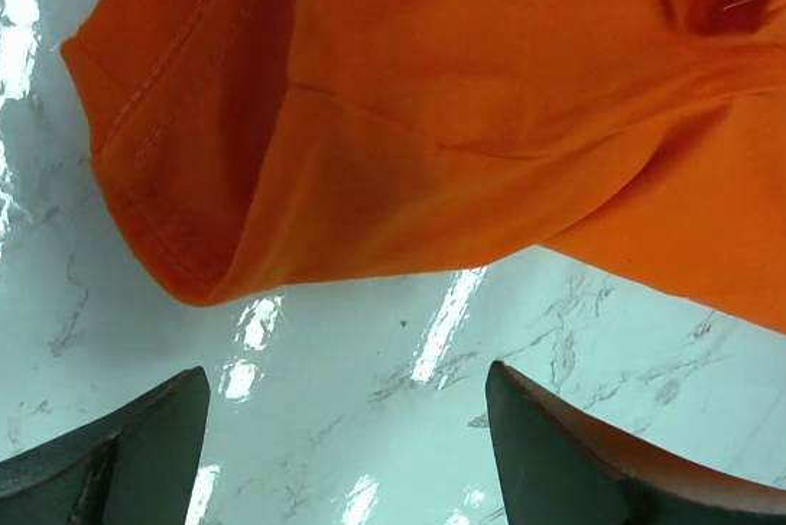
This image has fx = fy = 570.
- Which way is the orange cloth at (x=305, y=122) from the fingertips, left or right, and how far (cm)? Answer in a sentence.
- With respect to the gripper tips, the lateral displacement of the orange cloth is 0.9 cm to the left.
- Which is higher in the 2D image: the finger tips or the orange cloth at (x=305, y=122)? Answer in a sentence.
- In the 2D image, the orange cloth at (x=305, y=122) appears higher than the finger tips.
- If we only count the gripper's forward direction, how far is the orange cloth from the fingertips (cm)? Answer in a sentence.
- The fingertips would draw even with the orange cloth after a forward move of 3.7 cm.
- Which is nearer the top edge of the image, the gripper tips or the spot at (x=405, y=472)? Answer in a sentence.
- The gripper tips are nearer the top of the image than the spot at (x=405, y=472).
